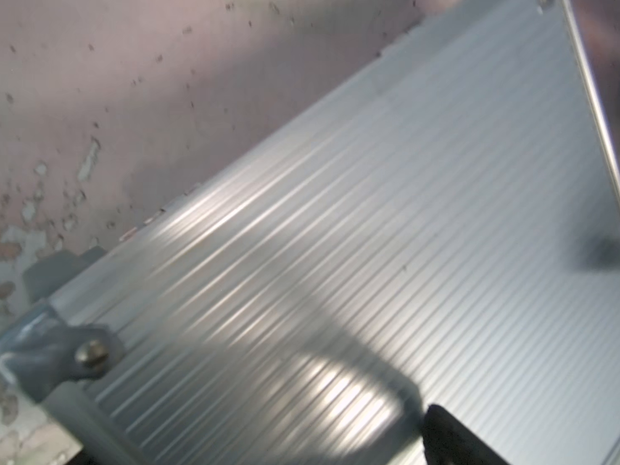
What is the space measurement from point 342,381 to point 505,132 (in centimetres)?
9.6

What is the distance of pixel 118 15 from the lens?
0.348 ft

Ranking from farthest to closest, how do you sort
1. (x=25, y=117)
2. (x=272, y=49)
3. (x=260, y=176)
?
(x=272, y=49) → (x=25, y=117) → (x=260, y=176)

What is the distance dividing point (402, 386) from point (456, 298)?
0.033 meters

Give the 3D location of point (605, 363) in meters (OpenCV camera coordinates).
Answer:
(0.133, 0.056, 0.139)

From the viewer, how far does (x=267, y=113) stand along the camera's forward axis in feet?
0.433

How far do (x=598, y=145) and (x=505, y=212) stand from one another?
5.8cm

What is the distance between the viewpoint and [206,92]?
4.74 inches

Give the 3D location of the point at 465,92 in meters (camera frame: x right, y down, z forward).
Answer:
(0.049, -0.042, 0.097)

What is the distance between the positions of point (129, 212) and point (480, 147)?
0.435 ft

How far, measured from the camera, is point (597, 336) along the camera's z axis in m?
0.135

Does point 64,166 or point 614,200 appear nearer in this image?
point 64,166

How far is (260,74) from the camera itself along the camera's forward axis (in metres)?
0.130

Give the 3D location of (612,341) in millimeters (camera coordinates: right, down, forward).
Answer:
(137, 47, 140)

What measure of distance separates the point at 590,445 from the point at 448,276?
120 mm

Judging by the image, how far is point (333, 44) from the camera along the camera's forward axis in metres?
0.144

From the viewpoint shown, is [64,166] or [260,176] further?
[64,166]

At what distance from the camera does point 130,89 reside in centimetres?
10.9

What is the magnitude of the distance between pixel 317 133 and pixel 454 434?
3.35 inches

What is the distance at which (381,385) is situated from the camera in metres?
0.086

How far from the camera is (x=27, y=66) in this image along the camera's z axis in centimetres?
9.5

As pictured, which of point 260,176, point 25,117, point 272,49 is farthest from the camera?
point 272,49

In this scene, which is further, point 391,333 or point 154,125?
point 154,125
